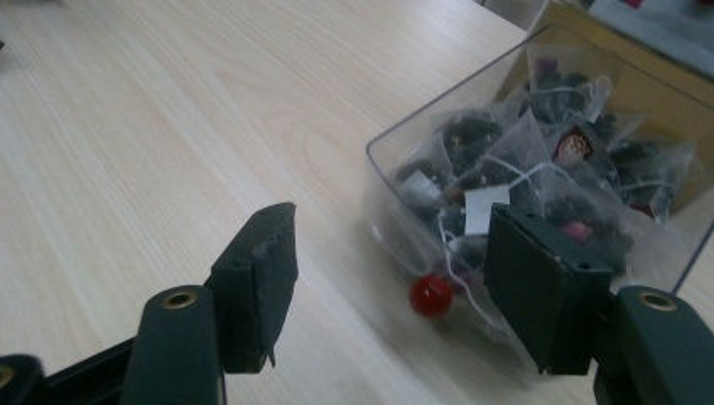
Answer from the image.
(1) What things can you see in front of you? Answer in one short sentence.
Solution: I can see a clear plastic container of mesh tea bags, a small shiny red ball and my gripper's fingers, over a light wooden table.
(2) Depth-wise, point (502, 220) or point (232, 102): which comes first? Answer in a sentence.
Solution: Between point (502, 220) and point (232, 102), the one that comes first in depth is point (502, 220).
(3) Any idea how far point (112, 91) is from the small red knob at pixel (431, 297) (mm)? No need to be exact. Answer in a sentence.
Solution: Measured in 3D, the distance from point (112, 91) to the small red knob at pixel (431, 297) is 235 mm.
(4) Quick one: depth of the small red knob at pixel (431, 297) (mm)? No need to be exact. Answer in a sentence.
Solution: Relative to the camera, the small red knob at pixel (431, 297) sits at a depth of 143 mm.
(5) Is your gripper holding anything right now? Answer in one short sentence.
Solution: No, the gripper is open with nothing held between its fingers.
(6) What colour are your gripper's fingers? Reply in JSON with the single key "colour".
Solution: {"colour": "black"}
